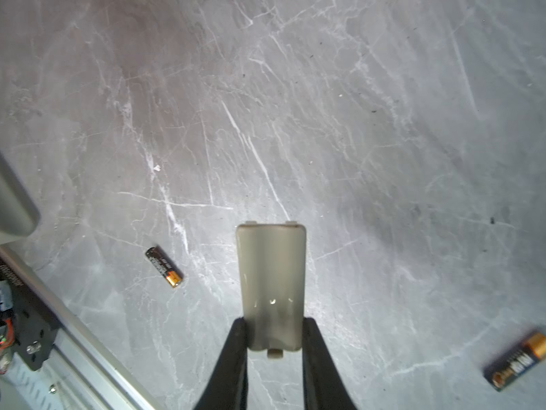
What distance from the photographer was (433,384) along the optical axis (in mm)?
162

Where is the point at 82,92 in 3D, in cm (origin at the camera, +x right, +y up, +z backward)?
(-21.5, 11.9, -26.4)

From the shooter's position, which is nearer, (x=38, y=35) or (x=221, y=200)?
(x=221, y=200)

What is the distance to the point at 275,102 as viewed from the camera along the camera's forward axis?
0.625 feet

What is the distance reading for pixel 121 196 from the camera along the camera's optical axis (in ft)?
0.821

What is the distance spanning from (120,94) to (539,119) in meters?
0.350

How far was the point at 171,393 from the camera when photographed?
0.238 metres

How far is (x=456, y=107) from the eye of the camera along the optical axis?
15.0cm

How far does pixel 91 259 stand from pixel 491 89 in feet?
1.280

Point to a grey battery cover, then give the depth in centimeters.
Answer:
[271,277], 8.3 centimeters

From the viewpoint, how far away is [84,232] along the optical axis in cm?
27.0

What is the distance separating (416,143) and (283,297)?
142 mm

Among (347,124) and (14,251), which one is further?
(14,251)

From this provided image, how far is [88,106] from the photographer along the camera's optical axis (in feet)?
0.856

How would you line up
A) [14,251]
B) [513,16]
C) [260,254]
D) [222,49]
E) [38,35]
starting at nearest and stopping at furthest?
[260,254] → [513,16] → [222,49] → [38,35] → [14,251]

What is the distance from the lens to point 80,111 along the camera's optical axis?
0.266 meters

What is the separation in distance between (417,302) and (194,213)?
0.644 ft

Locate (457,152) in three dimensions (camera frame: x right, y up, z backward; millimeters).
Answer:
(125, 34, -151)
